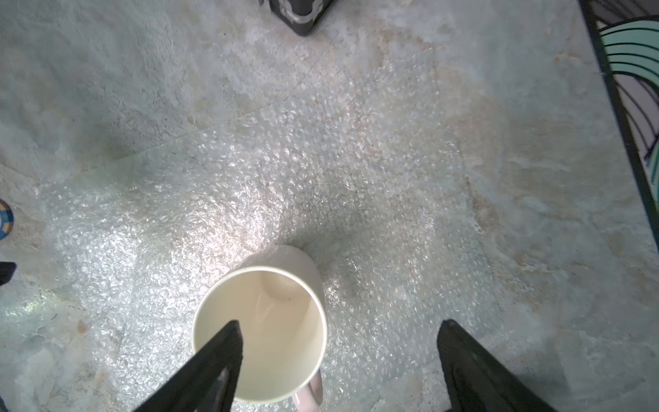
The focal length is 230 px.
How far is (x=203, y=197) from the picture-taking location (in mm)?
226

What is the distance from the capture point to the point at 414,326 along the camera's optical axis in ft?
0.856

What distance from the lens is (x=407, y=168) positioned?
0.251m

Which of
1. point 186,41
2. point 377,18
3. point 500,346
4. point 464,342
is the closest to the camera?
point 464,342

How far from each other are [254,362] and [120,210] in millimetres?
187

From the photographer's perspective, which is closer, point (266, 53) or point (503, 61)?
point (266, 53)

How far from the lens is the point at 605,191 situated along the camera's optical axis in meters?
0.276

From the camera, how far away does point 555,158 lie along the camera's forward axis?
268mm

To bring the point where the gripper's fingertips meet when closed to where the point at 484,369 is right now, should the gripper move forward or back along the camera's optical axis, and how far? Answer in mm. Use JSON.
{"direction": "back", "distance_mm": 26}

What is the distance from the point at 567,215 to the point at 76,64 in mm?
530

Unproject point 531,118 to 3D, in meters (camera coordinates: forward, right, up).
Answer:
(0.263, 0.224, 0.090)

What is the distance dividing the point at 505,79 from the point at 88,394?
0.530 meters

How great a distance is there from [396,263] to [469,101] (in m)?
0.185

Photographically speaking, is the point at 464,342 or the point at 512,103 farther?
the point at 512,103

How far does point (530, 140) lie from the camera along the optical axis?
0.264m

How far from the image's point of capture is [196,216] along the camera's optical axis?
227 millimetres

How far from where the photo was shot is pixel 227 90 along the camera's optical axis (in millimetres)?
225

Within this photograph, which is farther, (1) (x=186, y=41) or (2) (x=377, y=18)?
(2) (x=377, y=18)

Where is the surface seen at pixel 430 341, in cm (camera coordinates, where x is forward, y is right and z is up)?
(26.4, 10.8, -14.7)

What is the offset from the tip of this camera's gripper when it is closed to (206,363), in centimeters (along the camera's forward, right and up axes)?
(-2.2, -4.1, 0.3)

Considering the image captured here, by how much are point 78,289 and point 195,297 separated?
0.107 metres

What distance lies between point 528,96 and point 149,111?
15.70 inches

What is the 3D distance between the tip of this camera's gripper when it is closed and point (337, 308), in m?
0.165

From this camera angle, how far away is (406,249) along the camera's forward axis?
0.838 ft

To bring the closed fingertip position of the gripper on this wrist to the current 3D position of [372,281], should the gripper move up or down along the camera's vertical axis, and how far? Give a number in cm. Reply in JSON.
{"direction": "down", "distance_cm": 2.8}

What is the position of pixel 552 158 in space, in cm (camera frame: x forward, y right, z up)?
(26.8, 25.2, 4.8)

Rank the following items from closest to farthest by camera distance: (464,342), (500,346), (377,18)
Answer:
(464,342)
(377,18)
(500,346)
